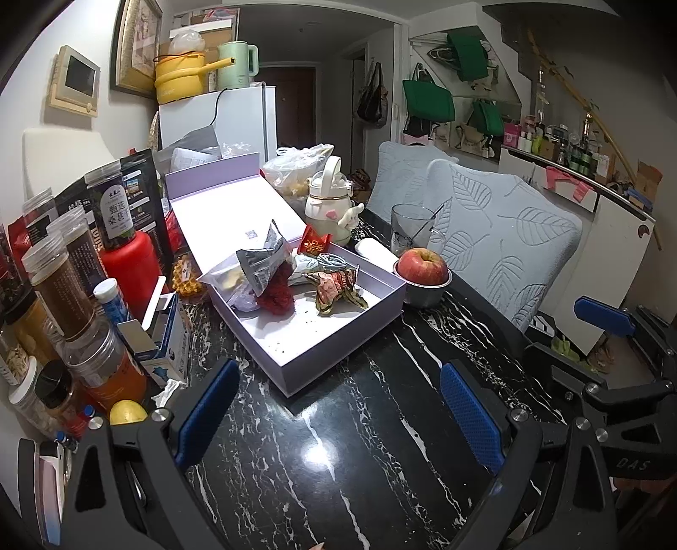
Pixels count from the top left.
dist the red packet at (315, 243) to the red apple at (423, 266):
182 millimetres
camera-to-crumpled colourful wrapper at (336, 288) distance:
374 millimetres
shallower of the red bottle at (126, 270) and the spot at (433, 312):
the red bottle at (126, 270)
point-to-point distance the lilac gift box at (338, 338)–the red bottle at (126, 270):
296 millimetres
